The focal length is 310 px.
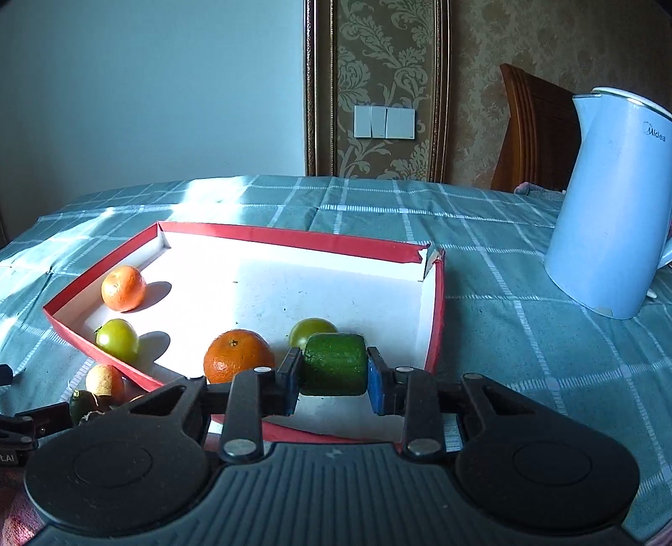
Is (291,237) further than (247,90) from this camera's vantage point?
No

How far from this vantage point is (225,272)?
0.298 m

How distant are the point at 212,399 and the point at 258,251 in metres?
0.243

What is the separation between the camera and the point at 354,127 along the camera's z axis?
0.763 metres

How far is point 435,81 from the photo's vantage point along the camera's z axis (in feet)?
2.373

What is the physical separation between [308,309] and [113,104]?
3.023 ft

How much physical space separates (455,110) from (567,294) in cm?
78.5

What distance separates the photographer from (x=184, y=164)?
2.627 feet

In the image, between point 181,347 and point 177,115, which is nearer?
point 181,347

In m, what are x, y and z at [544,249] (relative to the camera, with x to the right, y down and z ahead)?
(0.291, -0.041, 0.360)

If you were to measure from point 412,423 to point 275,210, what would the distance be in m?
0.418

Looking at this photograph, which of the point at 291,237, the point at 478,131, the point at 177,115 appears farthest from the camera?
the point at 478,131

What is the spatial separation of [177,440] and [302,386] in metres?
0.076

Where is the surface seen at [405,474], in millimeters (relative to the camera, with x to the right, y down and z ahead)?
(13, 35, 48)

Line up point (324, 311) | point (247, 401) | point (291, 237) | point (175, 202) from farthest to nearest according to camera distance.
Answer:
1. point (175, 202)
2. point (291, 237)
3. point (324, 311)
4. point (247, 401)

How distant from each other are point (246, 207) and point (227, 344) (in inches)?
13.13

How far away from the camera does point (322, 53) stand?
2.101 feet

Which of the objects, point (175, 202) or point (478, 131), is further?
point (478, 131)

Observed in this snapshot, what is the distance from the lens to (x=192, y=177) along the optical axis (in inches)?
32.48

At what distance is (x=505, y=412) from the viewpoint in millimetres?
70

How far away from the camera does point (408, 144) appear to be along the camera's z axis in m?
0.814

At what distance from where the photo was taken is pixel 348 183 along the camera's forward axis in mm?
561

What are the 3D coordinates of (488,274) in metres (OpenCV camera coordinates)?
(0.165, -0.004, 0.304)
